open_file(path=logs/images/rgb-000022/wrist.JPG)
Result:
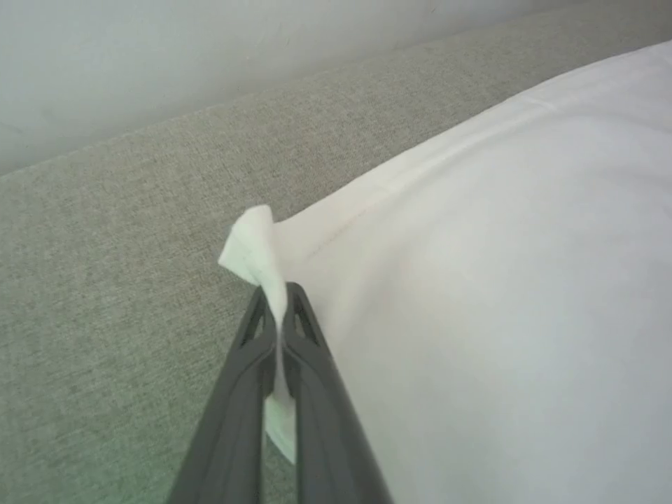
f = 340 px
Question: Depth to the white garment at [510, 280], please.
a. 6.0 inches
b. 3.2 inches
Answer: a.

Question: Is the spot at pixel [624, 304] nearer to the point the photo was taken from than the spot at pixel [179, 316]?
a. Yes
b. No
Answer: b.

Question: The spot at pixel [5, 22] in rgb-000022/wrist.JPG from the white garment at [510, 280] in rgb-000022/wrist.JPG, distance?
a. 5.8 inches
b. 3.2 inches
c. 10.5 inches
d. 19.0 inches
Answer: c.

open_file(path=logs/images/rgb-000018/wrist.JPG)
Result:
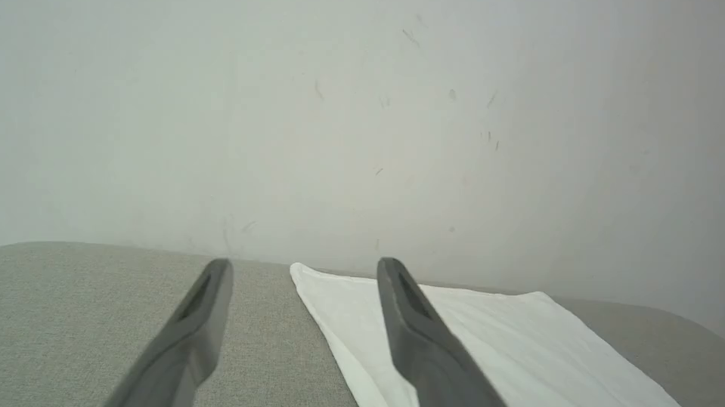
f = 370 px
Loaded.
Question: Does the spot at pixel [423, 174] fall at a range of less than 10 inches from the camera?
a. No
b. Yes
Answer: a.

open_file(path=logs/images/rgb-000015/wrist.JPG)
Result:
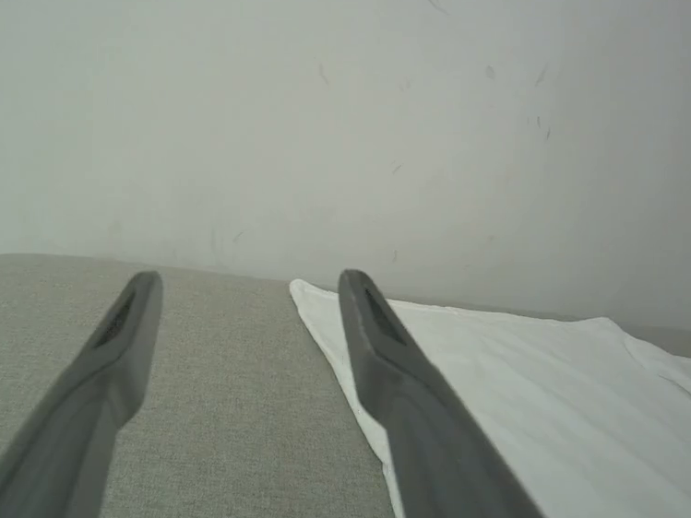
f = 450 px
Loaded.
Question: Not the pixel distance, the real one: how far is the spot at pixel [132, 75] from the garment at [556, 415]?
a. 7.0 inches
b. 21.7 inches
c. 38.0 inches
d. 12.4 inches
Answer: b.

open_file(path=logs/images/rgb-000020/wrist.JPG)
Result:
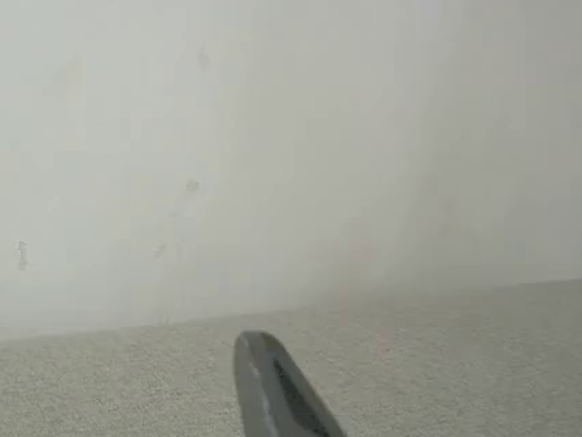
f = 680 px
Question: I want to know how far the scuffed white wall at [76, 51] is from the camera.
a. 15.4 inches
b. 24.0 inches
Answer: a.

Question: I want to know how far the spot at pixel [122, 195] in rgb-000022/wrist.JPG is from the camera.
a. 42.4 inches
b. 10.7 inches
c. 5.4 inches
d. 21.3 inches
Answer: c.

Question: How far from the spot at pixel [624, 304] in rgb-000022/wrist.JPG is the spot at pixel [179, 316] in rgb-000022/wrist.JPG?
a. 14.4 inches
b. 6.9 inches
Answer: b.

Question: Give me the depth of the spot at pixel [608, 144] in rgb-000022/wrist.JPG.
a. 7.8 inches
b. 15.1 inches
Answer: a.

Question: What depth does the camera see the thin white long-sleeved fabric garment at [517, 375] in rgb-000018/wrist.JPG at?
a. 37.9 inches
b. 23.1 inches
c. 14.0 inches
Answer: c.

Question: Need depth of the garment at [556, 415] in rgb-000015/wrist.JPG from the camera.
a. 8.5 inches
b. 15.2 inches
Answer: b.

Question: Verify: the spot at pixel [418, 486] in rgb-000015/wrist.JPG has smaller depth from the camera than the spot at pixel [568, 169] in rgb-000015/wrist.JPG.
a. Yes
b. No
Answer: a.

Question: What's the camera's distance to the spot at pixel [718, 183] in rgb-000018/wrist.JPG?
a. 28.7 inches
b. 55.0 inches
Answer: a.

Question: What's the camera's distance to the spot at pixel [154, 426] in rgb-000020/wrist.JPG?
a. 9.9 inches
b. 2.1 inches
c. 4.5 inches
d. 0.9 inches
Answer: a.

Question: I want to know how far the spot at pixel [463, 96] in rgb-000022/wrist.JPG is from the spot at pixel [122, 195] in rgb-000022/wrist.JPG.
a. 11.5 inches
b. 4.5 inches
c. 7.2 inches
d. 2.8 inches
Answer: c.

